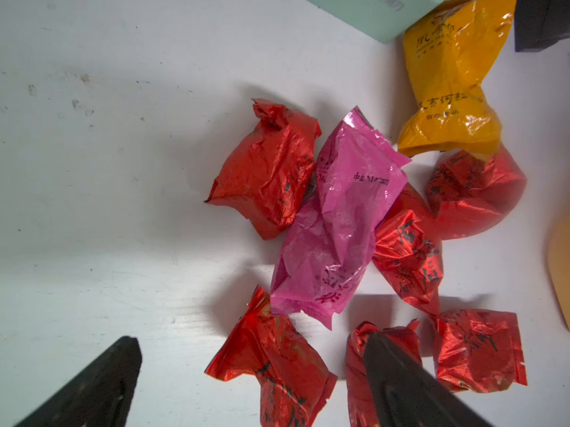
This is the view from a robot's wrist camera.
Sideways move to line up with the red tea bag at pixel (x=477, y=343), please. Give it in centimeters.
Right: 18.1 cm.
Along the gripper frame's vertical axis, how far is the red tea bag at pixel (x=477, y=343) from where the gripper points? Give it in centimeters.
Down: 9.1 cm.
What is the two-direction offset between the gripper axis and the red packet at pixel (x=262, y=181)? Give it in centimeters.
Right: 0.3 cm and up: 4.1 cm.
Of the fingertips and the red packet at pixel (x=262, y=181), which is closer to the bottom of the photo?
The fingertips.
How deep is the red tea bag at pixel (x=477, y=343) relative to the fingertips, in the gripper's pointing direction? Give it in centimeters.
6.6 cm.
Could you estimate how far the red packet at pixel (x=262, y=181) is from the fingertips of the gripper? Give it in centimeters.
7.6 cm.
